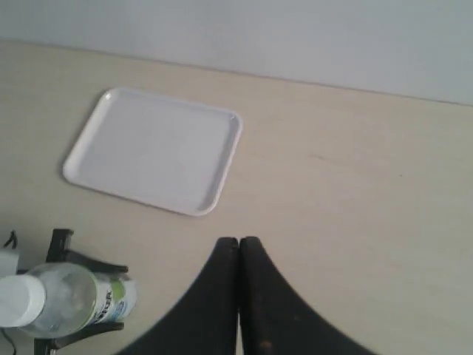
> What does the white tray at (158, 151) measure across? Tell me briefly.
26.7 centimetres
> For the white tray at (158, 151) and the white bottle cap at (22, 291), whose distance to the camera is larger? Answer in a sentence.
It's the white tray.
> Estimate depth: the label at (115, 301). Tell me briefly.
Maybe 42.7 centimetres.
